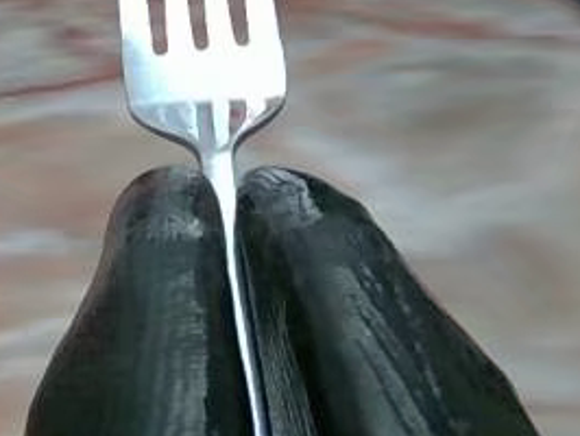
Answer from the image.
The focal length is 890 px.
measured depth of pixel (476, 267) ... 0.346 m.
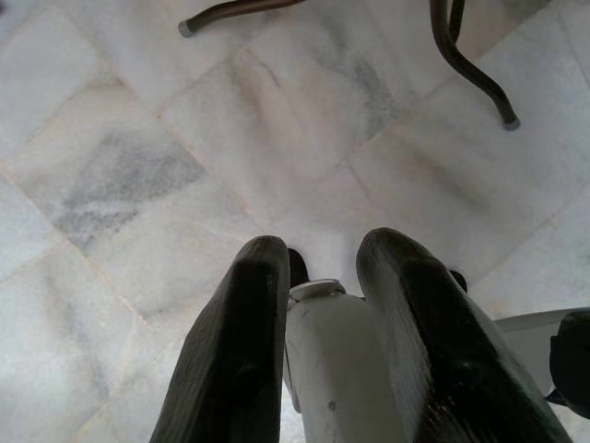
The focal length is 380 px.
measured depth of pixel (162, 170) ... 0.654 m.
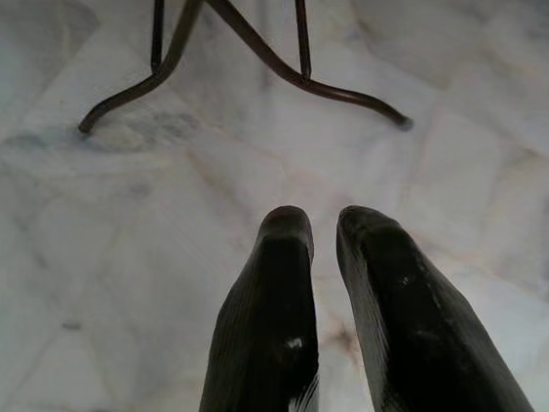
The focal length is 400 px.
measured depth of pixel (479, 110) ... 0.783 m.
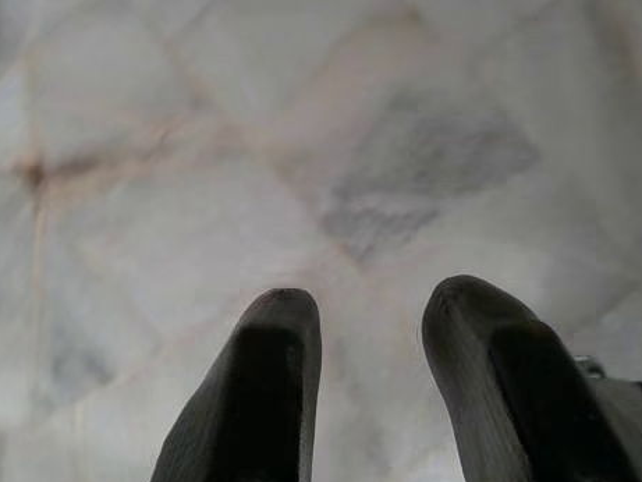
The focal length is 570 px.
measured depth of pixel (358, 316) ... 0.653 m.
